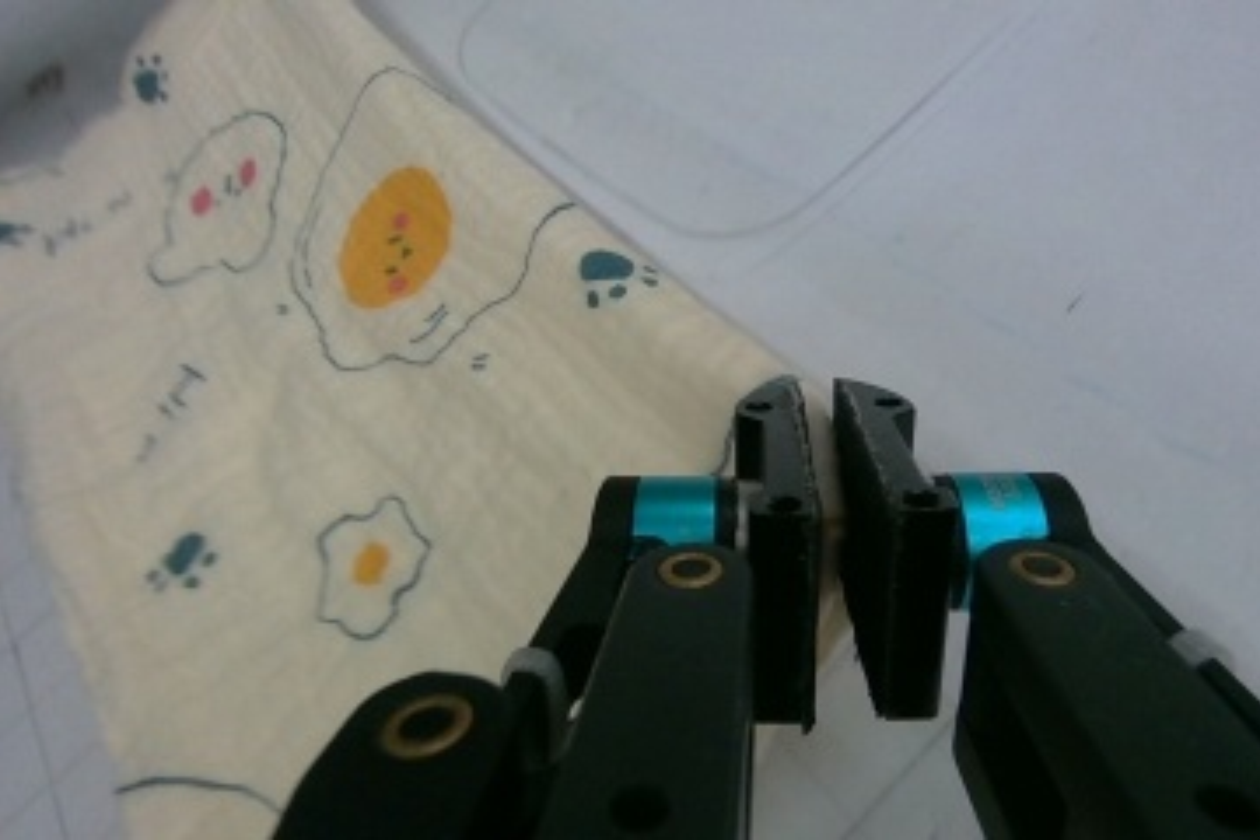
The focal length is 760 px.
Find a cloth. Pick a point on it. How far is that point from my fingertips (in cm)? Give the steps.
Where the fingertips would meet: at (797, 463), depth ≈ 11.2 cm
Cloth: at (348, 355), depth ≈ 18.9 cm
Ahead = object depth - fingertip depth = 18.9 - 11.2 = 7.7 cm
Right of the fingertips ≈ -10.6 cm
Down from the fingertips ≈ -2.2 cm
Straight-line distance = √(ahead² + right² + down²) = √(7.7² + (-10.6)² + (-2.2)²) = 13.3 cm
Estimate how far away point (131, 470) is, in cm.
19.2
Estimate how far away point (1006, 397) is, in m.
0.14
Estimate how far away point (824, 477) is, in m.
0.10
